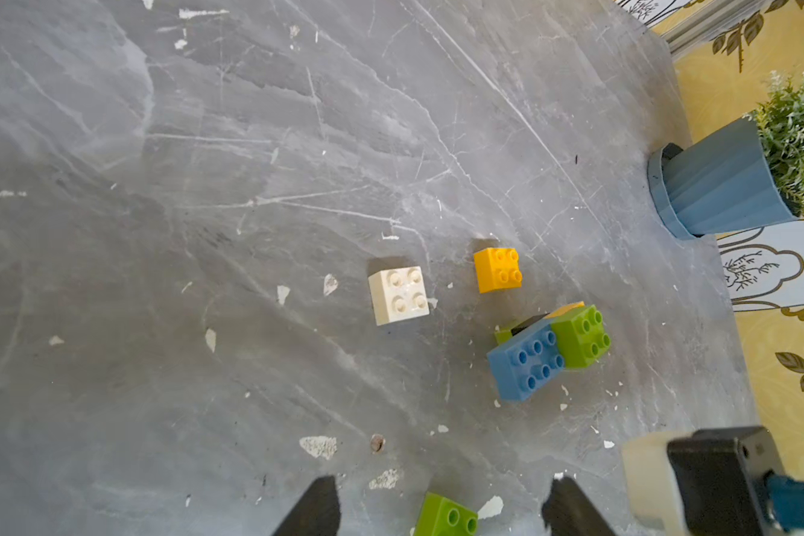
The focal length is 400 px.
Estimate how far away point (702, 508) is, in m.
0.145
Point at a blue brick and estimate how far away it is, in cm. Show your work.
Position in the image: (525, 361)
Opposite edges: (496, 382), (557, 344)
Size in the image = sqrt((557 - 496)^2 + (382 - 344)^2) = 72 px
Real size: about 5.0 cm
Depth = focal length * real size / size in the image = 400 * 5.0 / 72 = 27.8 cm
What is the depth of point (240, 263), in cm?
22.8
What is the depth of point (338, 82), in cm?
29.3
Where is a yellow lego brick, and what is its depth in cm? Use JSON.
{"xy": [496, 263], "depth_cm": 32.1}
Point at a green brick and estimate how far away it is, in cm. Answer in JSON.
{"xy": [448, 524], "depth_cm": 24.7}
